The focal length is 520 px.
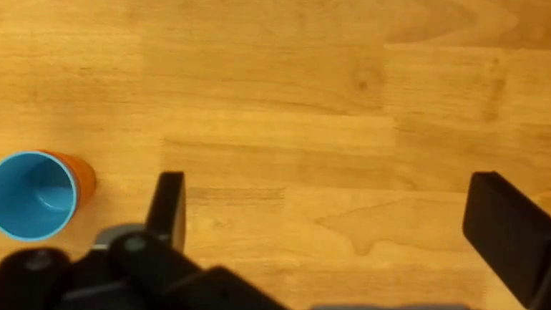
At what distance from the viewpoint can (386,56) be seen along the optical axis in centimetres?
54.9

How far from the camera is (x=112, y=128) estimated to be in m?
0.538

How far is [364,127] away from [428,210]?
110 mm

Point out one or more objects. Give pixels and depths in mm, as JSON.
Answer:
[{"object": "orange cup", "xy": [86, 177], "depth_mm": 508}, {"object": "light blue cup", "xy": [26, 200], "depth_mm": 519}]

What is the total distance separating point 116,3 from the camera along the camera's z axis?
529 millimetres

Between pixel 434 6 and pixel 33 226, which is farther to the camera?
pixel 434 6

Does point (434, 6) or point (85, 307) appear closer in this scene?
point (85, 307)

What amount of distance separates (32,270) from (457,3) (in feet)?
1.763

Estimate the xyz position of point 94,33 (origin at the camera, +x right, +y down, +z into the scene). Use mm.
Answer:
(-189, -127, 530)

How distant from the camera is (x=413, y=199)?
1.840 ft

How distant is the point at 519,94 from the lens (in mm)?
559

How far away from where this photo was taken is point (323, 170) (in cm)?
55.4

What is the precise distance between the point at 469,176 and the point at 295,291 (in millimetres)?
217

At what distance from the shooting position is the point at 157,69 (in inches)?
21.10

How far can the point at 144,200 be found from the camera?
1.789ft

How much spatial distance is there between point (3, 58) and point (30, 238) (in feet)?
0.650

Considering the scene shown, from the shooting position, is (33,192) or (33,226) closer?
(33,226)

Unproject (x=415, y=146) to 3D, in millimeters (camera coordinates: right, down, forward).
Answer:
(144, -9, 557)
